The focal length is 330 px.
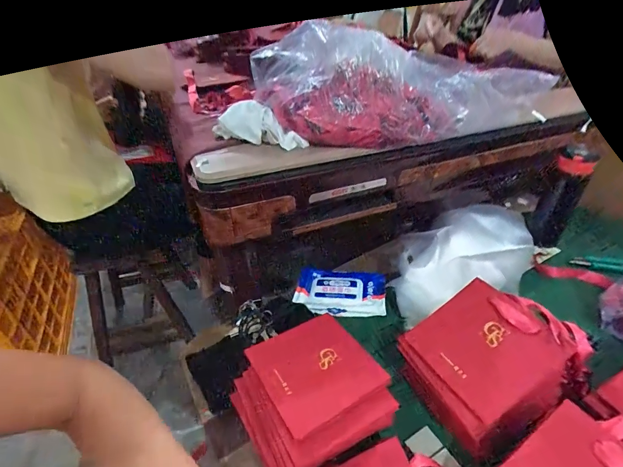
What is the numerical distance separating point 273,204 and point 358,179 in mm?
148

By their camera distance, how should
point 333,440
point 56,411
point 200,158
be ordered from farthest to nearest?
point 200,158
point 333,440
point 56,411

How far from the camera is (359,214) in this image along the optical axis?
617 mm

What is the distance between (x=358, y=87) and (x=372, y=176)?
140mm

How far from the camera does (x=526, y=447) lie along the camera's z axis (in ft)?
1.095

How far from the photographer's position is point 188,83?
2.574ft

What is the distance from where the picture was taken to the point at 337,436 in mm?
370

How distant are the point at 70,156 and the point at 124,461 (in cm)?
70.1

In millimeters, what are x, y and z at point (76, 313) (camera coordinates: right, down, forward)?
(-764, 260, 1086)

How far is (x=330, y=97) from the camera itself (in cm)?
50.3

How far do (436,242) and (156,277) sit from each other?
0.933 metres

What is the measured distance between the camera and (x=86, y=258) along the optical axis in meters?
1.021

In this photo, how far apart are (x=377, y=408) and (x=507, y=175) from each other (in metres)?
0.602

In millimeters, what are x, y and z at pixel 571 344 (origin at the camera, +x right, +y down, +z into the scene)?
(291, 125, 376)

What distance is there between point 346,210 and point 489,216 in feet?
1.103

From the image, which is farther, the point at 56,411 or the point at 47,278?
the point at 47,278

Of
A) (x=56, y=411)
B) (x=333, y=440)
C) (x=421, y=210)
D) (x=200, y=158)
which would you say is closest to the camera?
(x=56, y=411)

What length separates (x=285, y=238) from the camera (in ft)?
1.979

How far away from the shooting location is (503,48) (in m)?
0.947

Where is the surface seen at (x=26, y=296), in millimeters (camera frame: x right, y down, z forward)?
(-867, 192, 1019)

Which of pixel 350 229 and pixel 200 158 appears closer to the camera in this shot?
pixel 200 158

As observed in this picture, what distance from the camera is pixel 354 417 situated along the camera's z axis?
0.382m

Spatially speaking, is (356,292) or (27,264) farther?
(27,264)
